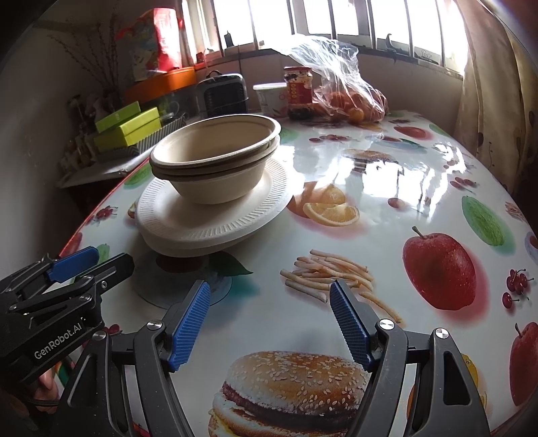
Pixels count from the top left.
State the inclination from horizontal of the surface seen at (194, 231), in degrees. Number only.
23
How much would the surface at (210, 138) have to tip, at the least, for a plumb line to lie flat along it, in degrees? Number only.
30
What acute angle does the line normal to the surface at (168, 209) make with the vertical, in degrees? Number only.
16
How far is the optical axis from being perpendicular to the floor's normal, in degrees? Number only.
41
